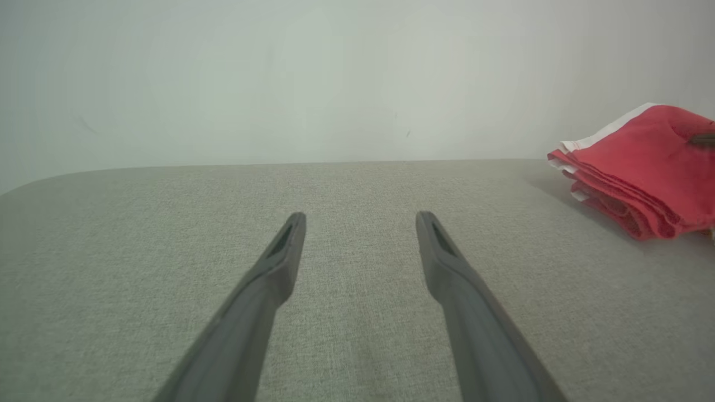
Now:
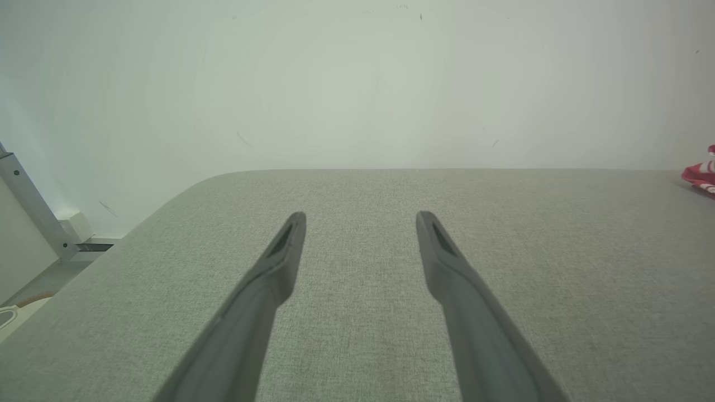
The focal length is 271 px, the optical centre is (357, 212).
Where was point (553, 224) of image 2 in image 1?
[469, 231]
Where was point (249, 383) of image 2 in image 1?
on the gripper
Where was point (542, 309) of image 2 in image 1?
hidden
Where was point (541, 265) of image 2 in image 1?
hidden
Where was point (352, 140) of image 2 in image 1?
[244, 129]
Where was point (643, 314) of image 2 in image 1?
[574, 347]
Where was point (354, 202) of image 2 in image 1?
[224, 217]
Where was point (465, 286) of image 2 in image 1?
on the gripper
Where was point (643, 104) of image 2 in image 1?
[541, 95]
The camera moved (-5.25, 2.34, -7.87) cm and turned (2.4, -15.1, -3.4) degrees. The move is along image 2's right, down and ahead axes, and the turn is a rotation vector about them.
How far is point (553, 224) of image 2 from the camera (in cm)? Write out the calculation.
In image 1: (469, 231)
Lens distortion: small
With the camera's turn undone = (469, 231) rotated by (-2.4, 15.1, 3.4) degrees = (564, 257)
Shift in y = 257 - 224 = 33 px
Pixels from centre = 257 - 212 = 45 px
Depth = (focal length · move down - pixels from centre · move ahead) / shift = (271 · 2.34 - 45 · (-7.87)) / 33 = (634.14 - (-354.15)) / 33 = 988.29 / 33 = 29.9 cm
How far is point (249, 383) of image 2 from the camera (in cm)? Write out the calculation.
In image 1: it moves with the camera, so can't triangulate
Estimated depth ≈ 6.4 cm
